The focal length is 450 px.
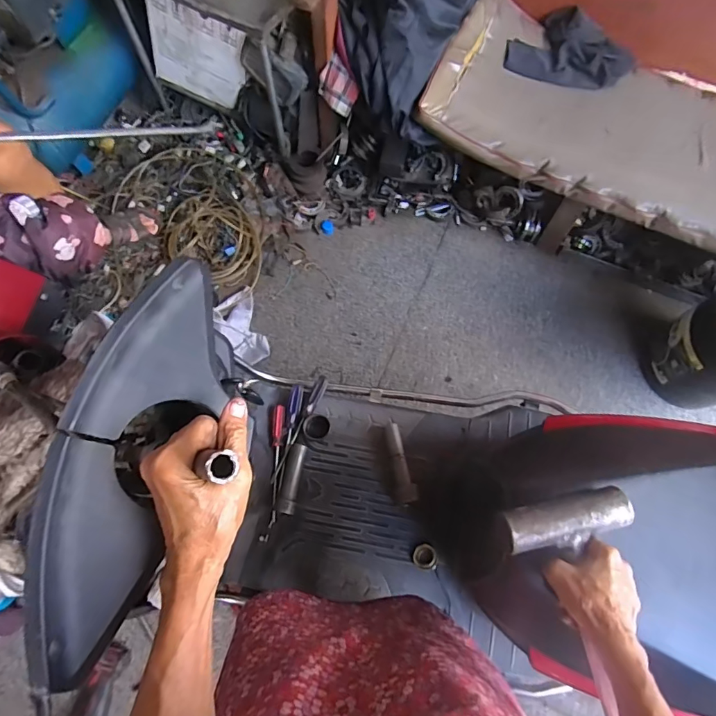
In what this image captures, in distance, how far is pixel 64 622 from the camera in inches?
12.52

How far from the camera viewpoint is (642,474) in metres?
0.552

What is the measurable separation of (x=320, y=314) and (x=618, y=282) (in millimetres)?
898

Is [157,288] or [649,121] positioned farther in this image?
[649,121]

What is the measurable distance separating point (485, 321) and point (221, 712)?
1164mm

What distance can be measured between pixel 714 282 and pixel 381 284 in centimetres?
94.0

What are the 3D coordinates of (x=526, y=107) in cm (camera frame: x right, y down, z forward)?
(42.1, -62.6, 113.4)

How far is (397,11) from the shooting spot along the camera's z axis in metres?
1.002

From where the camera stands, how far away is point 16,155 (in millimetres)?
943

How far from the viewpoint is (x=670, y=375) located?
1.207m

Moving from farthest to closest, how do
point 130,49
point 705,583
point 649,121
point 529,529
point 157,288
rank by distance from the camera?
point 130,49 → point 649,121 → point 705,583 → point 529,529 → point 157,288

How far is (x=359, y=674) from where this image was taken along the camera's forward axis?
0.469 m

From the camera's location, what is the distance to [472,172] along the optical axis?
4.384 ft

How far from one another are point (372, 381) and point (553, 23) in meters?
1.057

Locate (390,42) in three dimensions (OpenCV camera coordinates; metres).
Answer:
(0.074, -0.724, 1.040)

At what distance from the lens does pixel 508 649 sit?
0.788 meters

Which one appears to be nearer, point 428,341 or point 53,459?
point 53,459

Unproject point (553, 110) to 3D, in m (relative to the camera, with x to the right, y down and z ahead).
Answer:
(0.487, -0.617, 1.130)

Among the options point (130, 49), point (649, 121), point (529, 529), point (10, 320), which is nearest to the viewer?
point (529, 529)

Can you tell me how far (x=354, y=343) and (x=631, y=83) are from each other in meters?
0.970

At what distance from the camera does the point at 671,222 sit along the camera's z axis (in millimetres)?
1111

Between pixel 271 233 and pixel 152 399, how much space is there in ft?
3.693

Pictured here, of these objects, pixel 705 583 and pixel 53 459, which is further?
pixel 705 583
